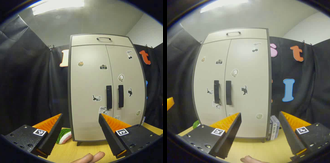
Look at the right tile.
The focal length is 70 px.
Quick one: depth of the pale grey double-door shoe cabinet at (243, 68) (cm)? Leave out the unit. 42
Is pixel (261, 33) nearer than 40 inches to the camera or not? Yes.
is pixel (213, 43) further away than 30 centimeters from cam Yes.
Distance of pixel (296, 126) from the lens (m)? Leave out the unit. 0.07
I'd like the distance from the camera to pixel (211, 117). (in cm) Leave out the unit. 43
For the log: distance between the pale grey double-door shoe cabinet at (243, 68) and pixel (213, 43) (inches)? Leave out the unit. 15
